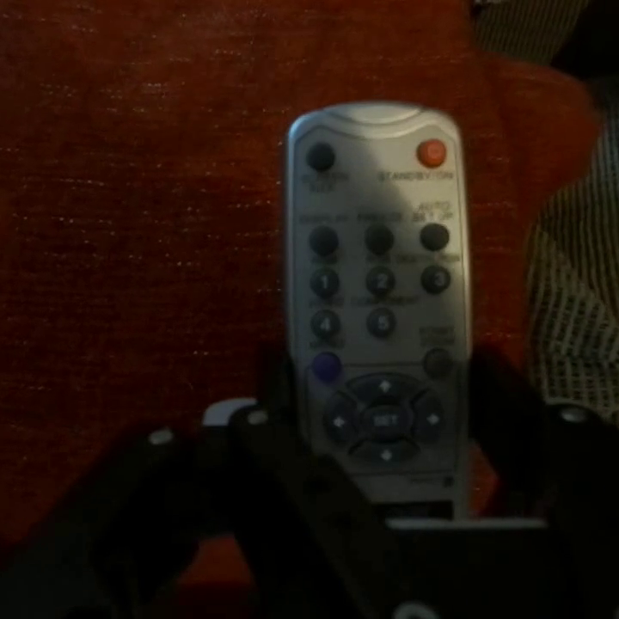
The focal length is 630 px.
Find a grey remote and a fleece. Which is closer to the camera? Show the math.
Grey remote: pixel (381, 205), depth ≈ 15.8 cm
Fleece: pixel (13, 257), depth ≈ 28.5 cm
Depths: 15.8 < 28.5
Closer to the camera: grey remote
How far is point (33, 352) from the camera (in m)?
0.282
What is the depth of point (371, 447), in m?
0.158
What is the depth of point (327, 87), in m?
0.320
